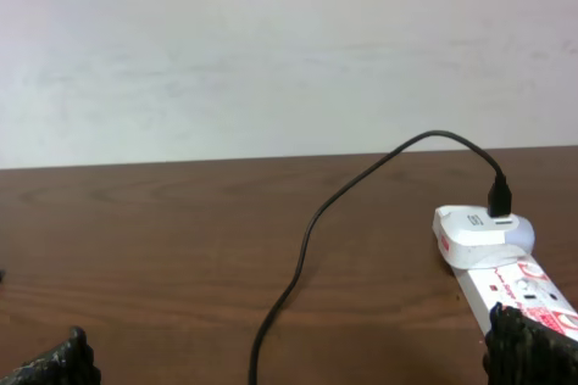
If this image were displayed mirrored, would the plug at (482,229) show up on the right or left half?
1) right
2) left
2) left
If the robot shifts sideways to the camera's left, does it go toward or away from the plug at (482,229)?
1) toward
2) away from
2) away from
